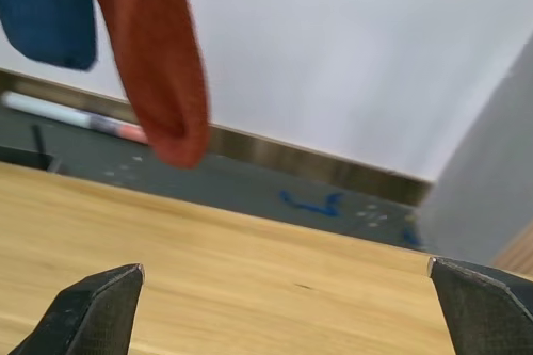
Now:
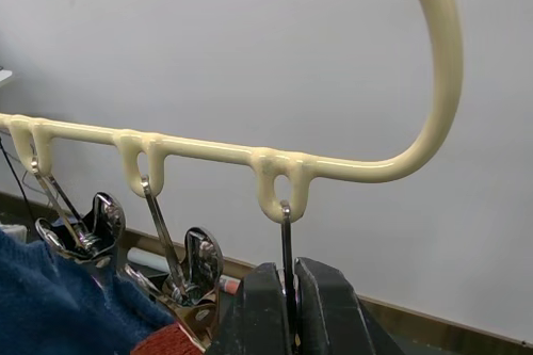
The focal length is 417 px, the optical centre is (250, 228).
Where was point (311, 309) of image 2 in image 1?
on the gripper
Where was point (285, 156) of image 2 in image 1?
out of view
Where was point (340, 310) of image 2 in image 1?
on the gripper
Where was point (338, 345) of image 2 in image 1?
on the gripper
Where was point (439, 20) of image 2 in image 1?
out of view
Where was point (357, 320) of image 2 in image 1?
on the gripper
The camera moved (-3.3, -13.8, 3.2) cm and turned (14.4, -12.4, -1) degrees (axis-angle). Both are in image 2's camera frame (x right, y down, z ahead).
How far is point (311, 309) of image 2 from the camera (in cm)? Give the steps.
In image 1: it moves with the camera, so can't triangulate
Depth by eye: about 7.8 cm
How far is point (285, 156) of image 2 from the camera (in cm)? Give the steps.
In image 1: out of view, so can't triangulate
Depth by eye: about 11.4 cm
